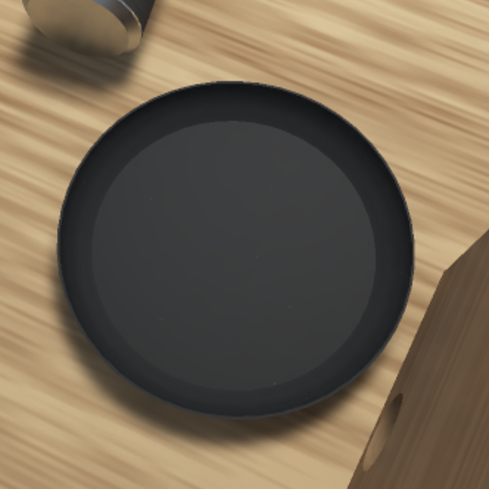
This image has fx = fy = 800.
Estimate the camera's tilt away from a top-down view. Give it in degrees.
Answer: 20°.
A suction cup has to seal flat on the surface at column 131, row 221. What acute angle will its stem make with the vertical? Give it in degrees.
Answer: 0°.
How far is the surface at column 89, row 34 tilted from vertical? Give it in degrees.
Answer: 0°.
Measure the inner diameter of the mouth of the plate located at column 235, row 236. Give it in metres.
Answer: 0.14 m.
